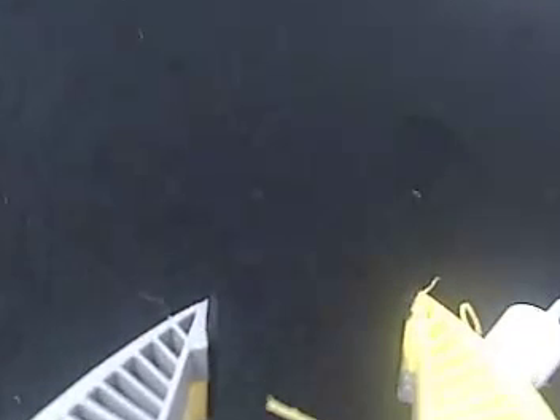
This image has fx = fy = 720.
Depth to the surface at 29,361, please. Approx. 0.216 m
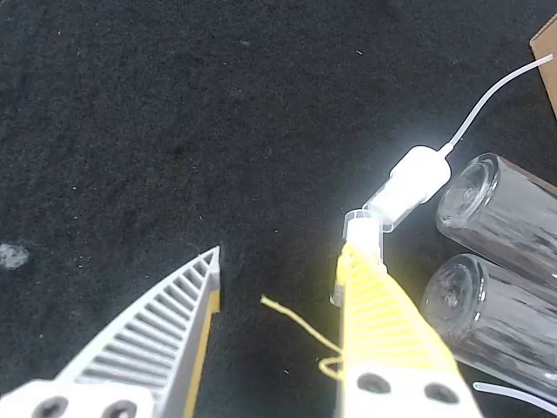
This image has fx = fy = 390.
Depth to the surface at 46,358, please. Approx. 0.145 m
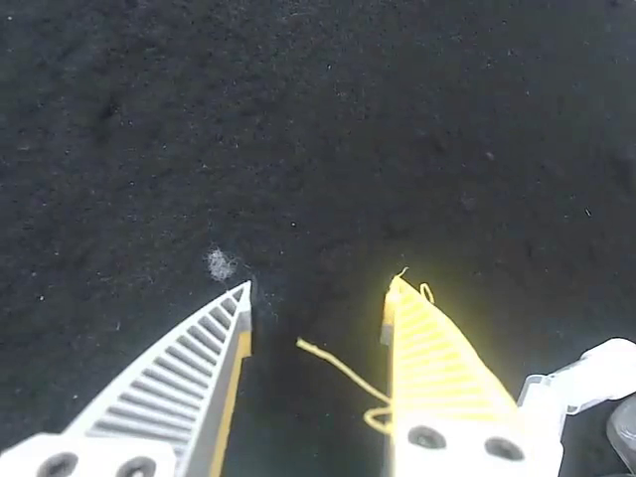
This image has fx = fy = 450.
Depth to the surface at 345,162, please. Approx. 0.198 m
